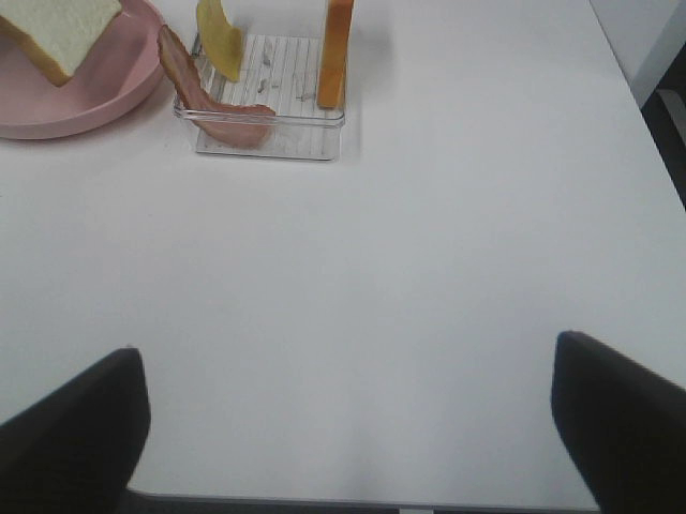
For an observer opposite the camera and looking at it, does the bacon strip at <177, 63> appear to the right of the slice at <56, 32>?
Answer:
no
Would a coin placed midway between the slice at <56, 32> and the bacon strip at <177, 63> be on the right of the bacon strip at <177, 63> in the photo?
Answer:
no
